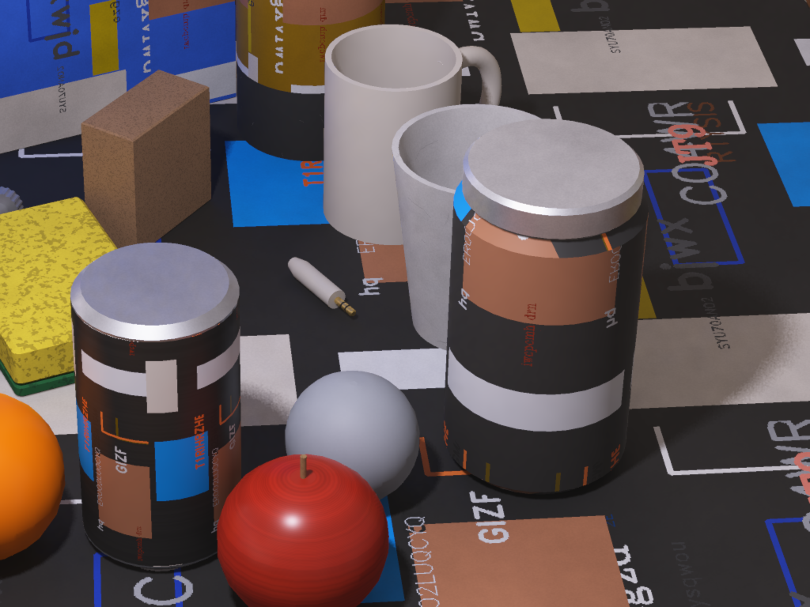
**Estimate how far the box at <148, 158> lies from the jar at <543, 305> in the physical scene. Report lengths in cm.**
26.5

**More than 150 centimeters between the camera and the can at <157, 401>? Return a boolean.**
false

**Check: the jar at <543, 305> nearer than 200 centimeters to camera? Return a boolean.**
true

